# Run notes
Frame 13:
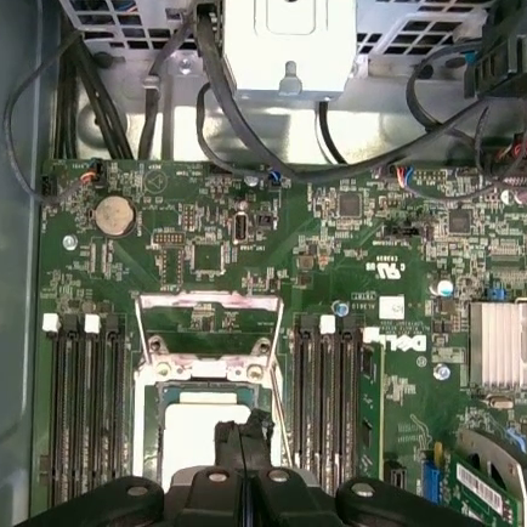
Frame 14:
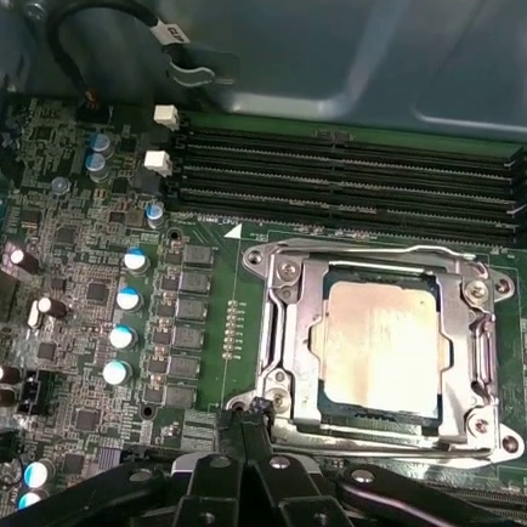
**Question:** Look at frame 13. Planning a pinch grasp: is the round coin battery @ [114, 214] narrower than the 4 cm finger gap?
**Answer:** Yes

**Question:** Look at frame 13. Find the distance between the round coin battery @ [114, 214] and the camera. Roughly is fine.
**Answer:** Roughly 25 cm from the viewpoint.

